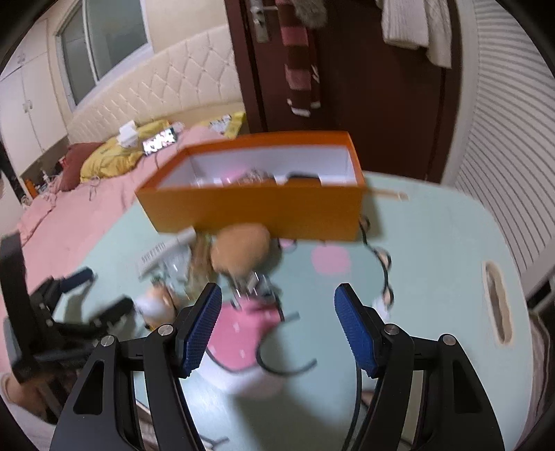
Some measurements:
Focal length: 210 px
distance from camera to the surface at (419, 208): 222 mm
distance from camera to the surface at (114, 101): 758 mm
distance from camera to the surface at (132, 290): 184 mm
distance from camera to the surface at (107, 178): 701 mm
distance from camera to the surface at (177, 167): 270 mm
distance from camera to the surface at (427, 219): 208 mm
